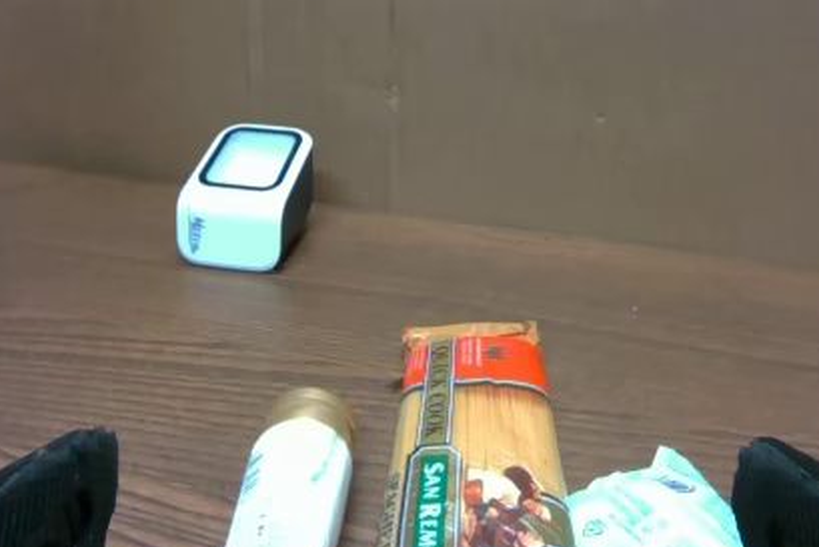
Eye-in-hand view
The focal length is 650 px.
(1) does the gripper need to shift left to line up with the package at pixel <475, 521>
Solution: no
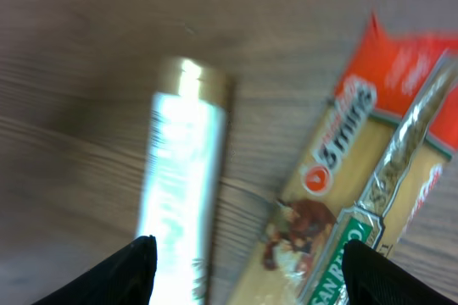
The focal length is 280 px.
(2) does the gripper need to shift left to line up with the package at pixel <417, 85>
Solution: no
